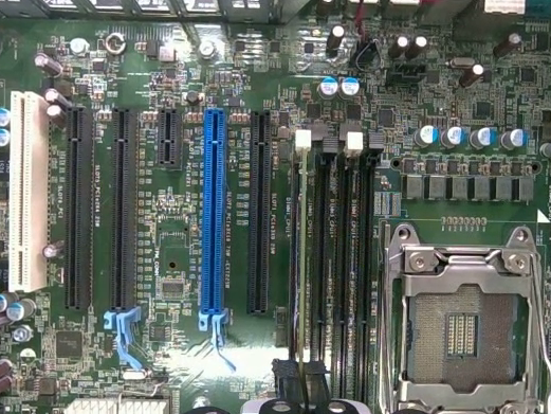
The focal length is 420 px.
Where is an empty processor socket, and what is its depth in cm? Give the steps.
Location: (466, 325)
Endpoints: (383, 326), (541, 331)
Size in pixels = sqrt((541 - 383)^2 + (331 - 326)^2) = 158 px
Real size: about 7.4 cm
Distance = focal length * real size / size in pixels = 420 * 7.4 / 158 = 19.7 cm
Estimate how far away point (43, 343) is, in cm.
19.2
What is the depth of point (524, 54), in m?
0.20
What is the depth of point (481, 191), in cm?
19.1
